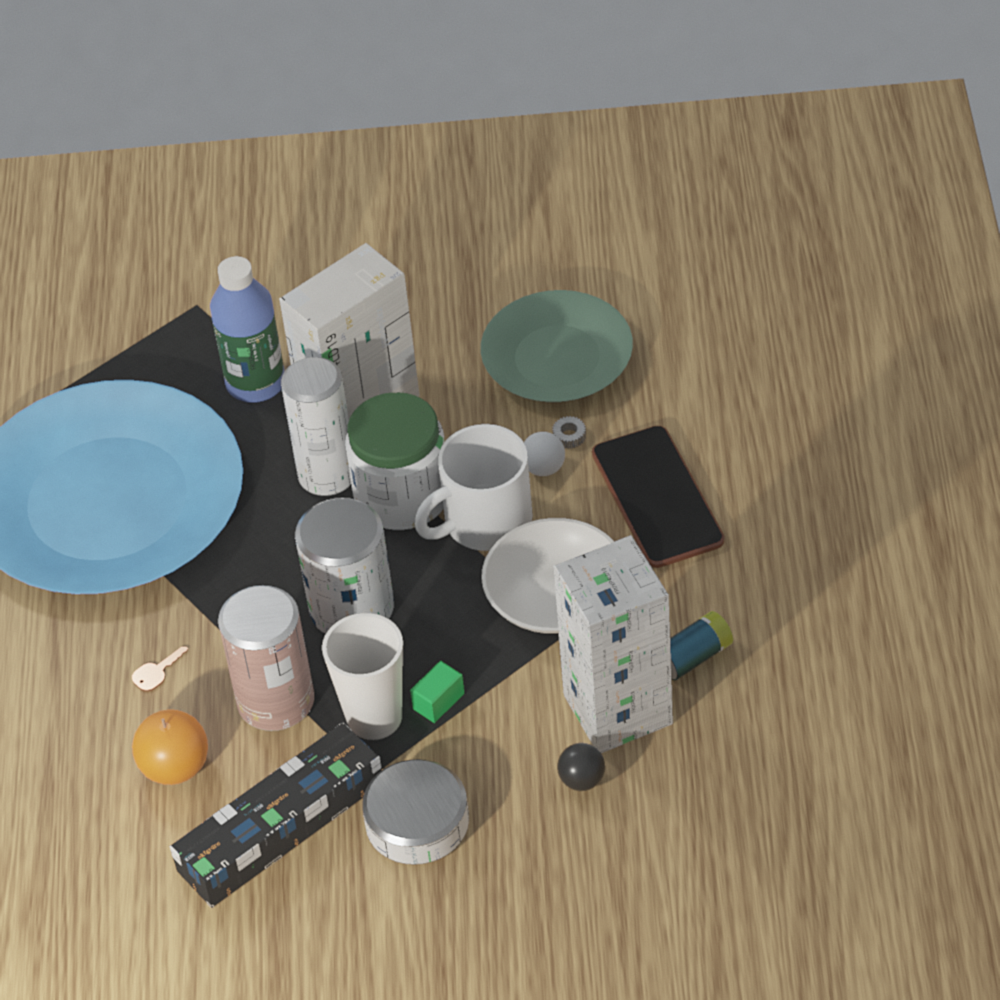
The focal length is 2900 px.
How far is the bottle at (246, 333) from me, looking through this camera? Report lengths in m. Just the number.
2.63
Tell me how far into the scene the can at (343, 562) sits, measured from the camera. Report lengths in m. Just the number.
2.43
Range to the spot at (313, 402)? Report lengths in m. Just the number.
2.52
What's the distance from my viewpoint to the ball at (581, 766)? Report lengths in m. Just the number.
2.37
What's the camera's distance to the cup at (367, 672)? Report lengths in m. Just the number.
2.45
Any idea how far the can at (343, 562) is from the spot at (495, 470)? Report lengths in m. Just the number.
0.22
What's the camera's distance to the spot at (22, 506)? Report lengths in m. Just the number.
2.63
